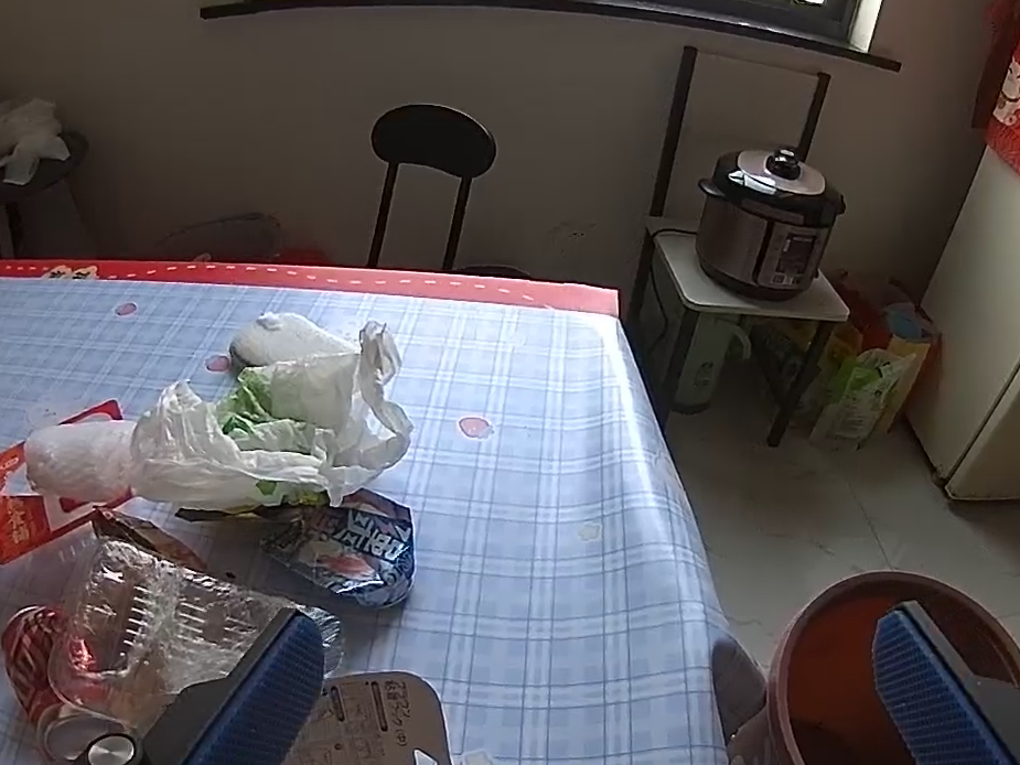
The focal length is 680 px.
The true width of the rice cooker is 0.26 metres.
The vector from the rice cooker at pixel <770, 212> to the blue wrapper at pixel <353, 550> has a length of 1.05 metres.
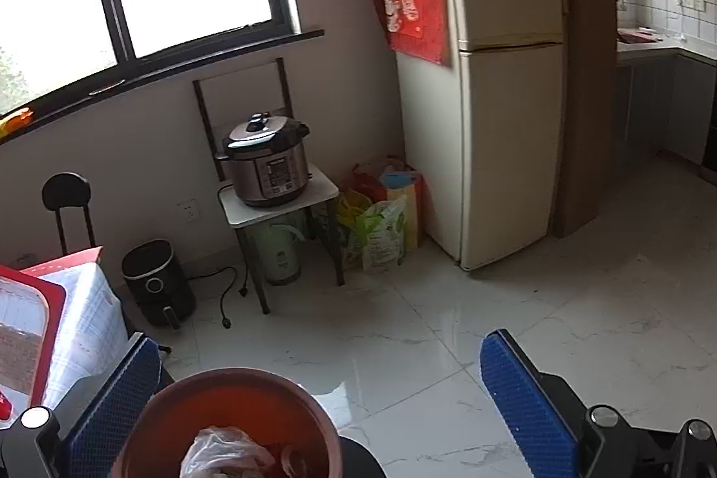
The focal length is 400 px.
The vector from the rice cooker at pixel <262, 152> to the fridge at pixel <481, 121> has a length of 0.71 metres.
